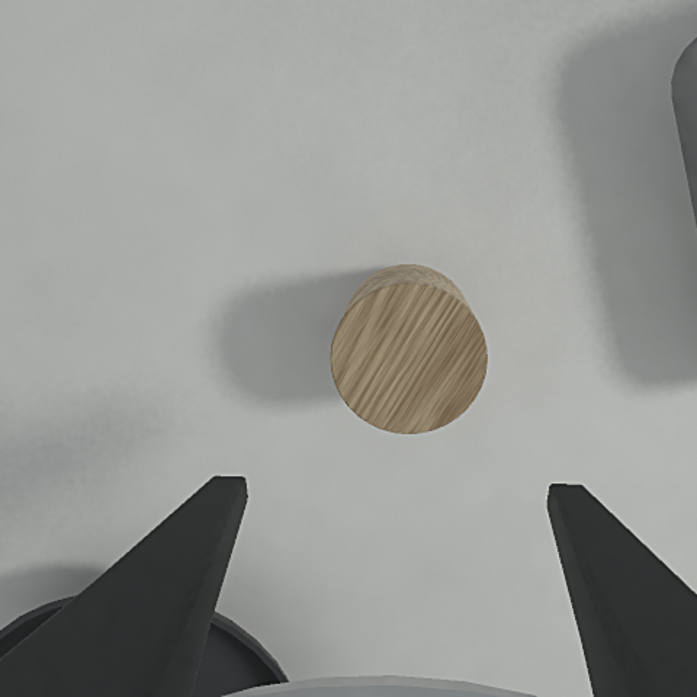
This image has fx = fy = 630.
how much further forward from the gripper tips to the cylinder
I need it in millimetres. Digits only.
74

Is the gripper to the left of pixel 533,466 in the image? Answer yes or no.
Yes.

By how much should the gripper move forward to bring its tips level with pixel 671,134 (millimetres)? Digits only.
141

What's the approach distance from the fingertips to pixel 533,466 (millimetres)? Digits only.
110

